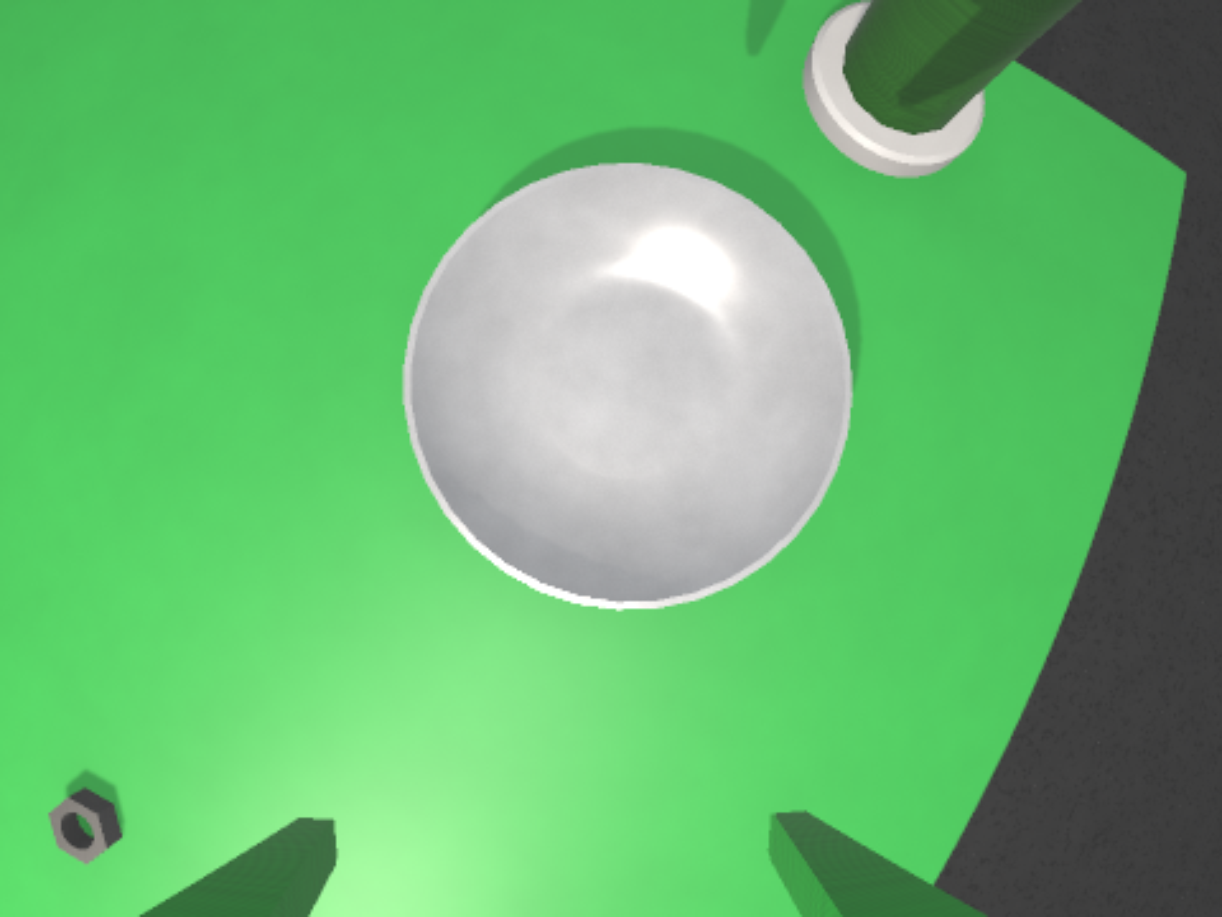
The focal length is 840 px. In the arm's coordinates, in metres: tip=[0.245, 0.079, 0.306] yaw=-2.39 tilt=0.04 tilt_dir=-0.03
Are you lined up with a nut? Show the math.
Nut: at (75, 831)
Spot straight below the gripper: (568, 594)
Error right in the picture ~ -0.253 m
Error up in the picture ~ -0.129 m
Picture right, in the arm's axes = (cos(yaw), sin(yaw)) = (cos(-2.39), sin(-2.39)) = (-0.731, -0.683)
Picture up, in the arm's axes = (-sin(yaw), cos(yaw)) = (0.683, -0.731)
Move = error right * picture right + error up * picture up = -0.253 * (-0.731, -0.683) + (-0.129) * (0.683, -0.731) = (0.097, 0.267) m
Goal = tip + move = (0.245, 0.079) + (0.097, 0.267) = (0.342, 0.346) m
Distance to move = sqrt(0.097**2 + 0.267**2) = 0.284 m
Lined up (within 0.02 m)? 0.284 >= 0.02, so no
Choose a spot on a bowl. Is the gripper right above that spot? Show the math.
Bowl: at (627, 385)
Spot straight below the gripper: (568, 594)
Error right in the picture ~ 0.026 m
Error up in the picture ~ 0.089 m
Picture right, in the arm's axes = (cos(yaw), sin(yaw)) = (cos(-2.39), sin(-2.39)) = (-0.731, -0.683)
Picture up, in the arm's axes = (-sin(yaw), cos(yaw)) = (0.683, -0.731)
Move = error right * picture right + error up * picture up = 0.026 * (-0.731, -0.683) + 0.089 * (0.683, -0.731) = (0.042, -0.083) m
Goal = tip + move = (0.245, 0.079) + (0.042, -0.083) = (0.287, -0.004) m
Distance to move = sqrt(0.042**2 + (-0.083)**2) = 0.093 m
Lined up (within 0.02 m)? 0.093 >= 0.02, so no
